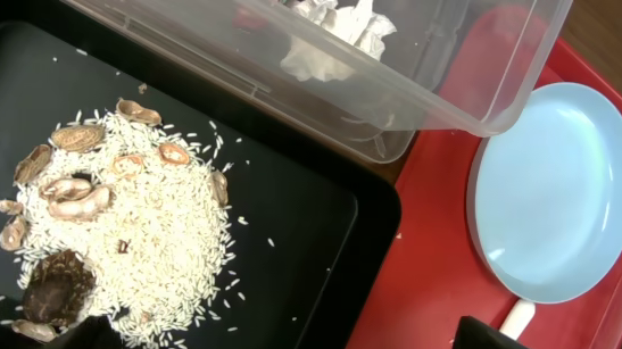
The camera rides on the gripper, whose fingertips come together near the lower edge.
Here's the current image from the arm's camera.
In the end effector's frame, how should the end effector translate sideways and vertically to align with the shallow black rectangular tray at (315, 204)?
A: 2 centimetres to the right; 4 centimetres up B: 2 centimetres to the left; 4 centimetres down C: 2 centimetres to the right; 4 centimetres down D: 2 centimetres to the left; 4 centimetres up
C
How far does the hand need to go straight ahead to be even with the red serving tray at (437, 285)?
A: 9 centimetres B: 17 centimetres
B
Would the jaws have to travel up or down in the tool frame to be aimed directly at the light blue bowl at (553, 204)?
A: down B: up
A
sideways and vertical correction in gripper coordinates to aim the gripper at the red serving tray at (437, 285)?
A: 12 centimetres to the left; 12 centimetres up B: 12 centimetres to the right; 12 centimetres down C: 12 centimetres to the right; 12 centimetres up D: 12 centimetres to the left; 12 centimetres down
B
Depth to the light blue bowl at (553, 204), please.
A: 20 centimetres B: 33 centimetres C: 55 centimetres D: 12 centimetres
B
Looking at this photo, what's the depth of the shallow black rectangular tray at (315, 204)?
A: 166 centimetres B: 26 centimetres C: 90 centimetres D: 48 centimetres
B
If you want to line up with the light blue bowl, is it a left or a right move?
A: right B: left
A
